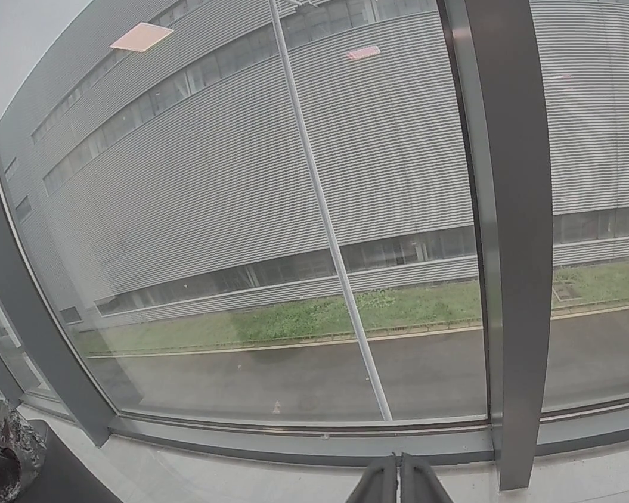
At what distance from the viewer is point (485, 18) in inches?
9.45

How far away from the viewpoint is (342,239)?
0.556m

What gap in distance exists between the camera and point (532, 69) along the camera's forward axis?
0.237 m

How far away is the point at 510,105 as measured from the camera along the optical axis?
0.257 metres
